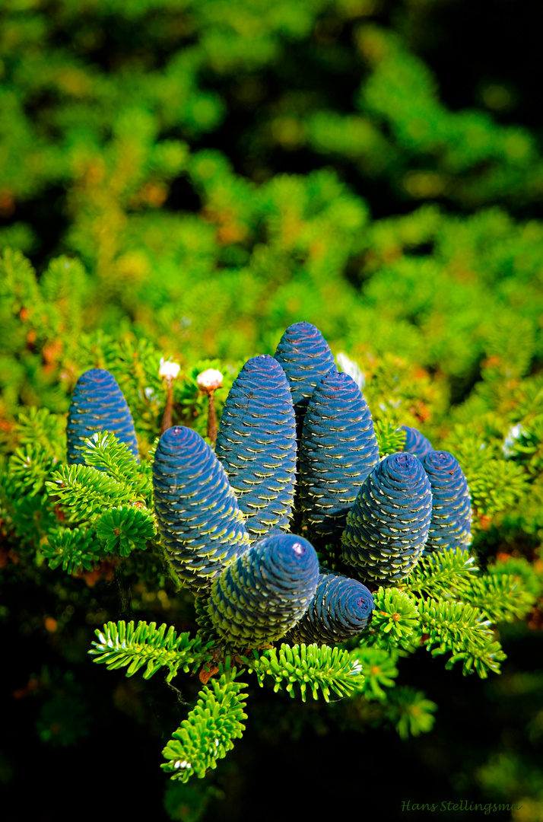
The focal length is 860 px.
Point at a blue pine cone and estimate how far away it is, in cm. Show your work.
Location: (259, 444)
Endpoints: (256, 358), (263, 535)
Size in the image = √((263 - 256)² + (535 - 358)²) = 177 px
Physical size ≈ 5.9 cm
Distance = focal length · physical size / size in the image = 860 · 5.9 / 177 = 28.7 cm
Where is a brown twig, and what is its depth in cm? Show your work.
Location: (167, 409)
Endpoints: (161, 435), (172, 380)
Size in the image = √((172 - 161)² + (435 - 380)²) = 56 px
Physical size ≈ 2.3 cm
Distance = focal length · physical size / size in the image = 860 · 2.3 / 56 = 35.3 cm
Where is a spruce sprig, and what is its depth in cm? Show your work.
Location: (149, 648)
Endpoints: (93, 643), (209, 654)
Size in the image = √((209 - 93)² + (654 - 643)²) = 117 px
Physical size ≈ 3.7 cm
Distance = focal length · physical size / size in the image = 860 · 3.7 / 117 = 27.2 cm
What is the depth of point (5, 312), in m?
0.433
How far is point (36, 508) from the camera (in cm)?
34.9
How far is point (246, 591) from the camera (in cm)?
25.3
